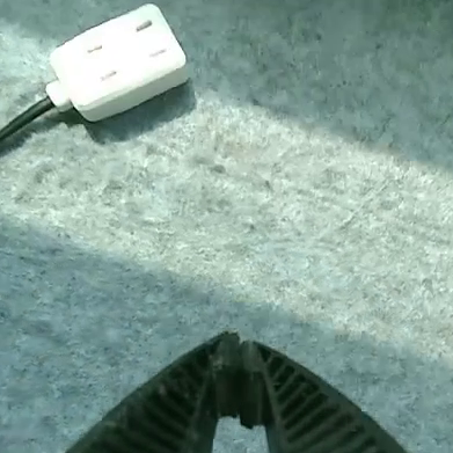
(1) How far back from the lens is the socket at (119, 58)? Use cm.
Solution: 20.9
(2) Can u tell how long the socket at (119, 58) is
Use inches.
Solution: 2.2
